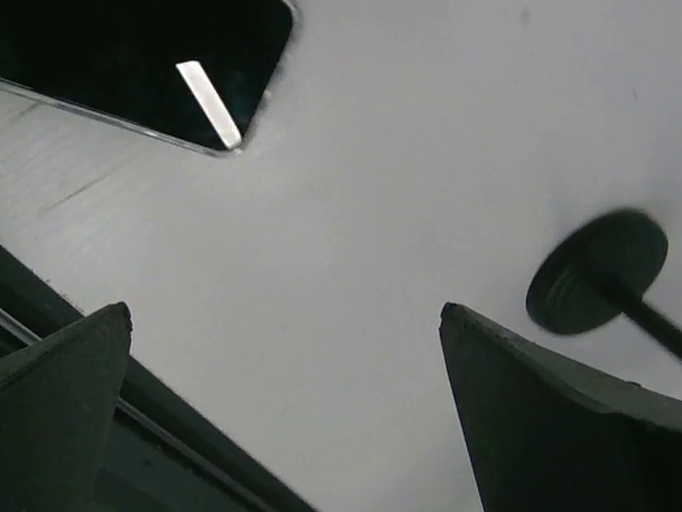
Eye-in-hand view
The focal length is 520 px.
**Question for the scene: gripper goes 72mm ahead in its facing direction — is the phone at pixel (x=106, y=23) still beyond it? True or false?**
true

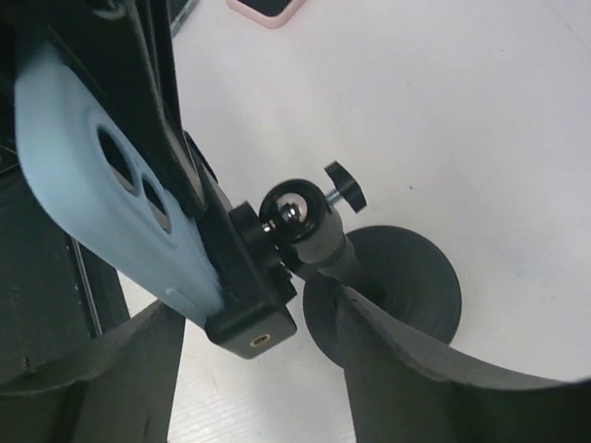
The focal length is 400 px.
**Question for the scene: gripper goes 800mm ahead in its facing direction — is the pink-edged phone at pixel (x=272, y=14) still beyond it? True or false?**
false

